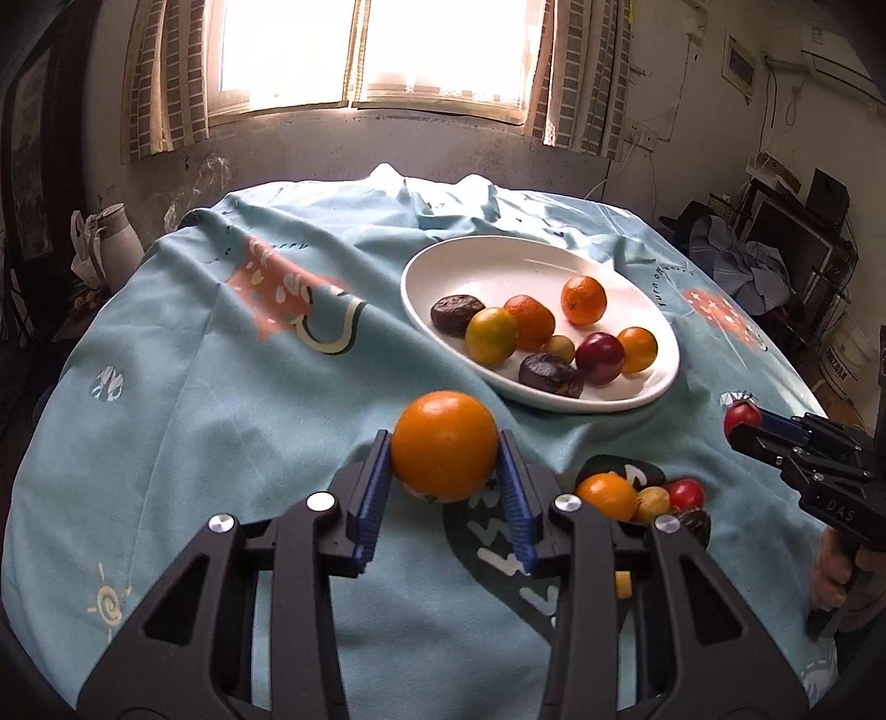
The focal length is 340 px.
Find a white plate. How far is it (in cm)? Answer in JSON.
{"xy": [443, 255], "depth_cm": 33.3}
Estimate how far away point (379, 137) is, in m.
0.882
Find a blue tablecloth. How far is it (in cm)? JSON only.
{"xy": [194, 387], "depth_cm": 18.5}
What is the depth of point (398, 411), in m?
0.193
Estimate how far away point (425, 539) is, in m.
0.156
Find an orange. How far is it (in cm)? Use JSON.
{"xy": [444, 445], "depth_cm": 10.2}
